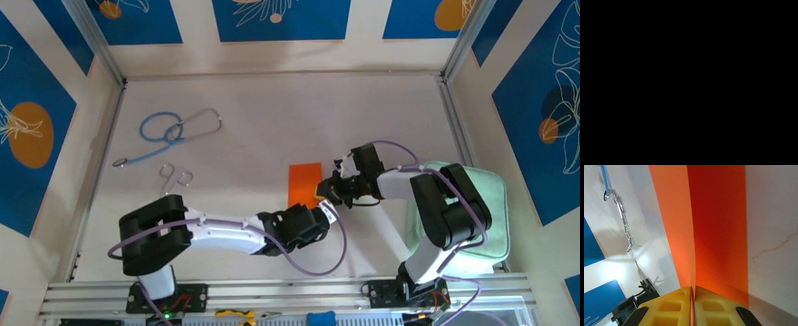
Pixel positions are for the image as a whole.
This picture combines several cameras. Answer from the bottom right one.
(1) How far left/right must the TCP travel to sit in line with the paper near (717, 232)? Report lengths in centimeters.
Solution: About 1.6 cm right.
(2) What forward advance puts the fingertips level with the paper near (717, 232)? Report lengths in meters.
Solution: Close to 0.008 m.
